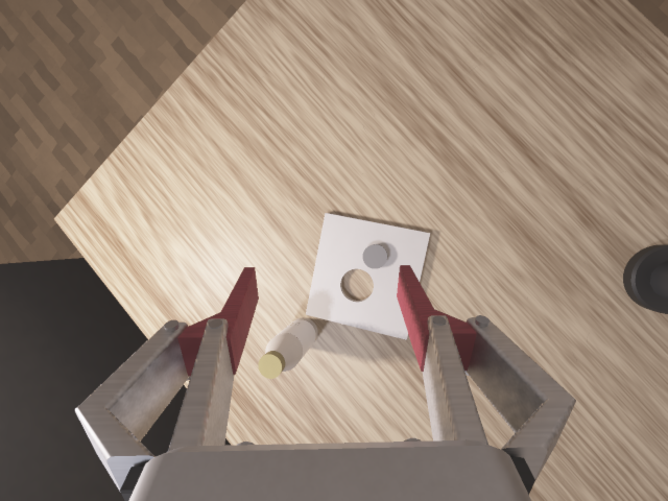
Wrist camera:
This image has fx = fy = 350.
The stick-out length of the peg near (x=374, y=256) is 0.5 inches.
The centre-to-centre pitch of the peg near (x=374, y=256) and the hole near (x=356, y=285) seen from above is 2.1 inches.
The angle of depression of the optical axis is 79 deg.
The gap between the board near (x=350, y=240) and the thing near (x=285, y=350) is 0.3 inches.
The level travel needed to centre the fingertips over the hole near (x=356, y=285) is 2.5 inches.
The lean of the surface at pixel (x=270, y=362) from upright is 90 deg.
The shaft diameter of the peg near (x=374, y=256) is 1.4 inches.
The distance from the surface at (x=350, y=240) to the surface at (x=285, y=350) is 7.4 inches.
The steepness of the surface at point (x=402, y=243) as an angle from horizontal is 0 deg.
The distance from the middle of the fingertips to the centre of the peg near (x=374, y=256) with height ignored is 0.4 inches.
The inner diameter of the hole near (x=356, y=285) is 2.0 inches.
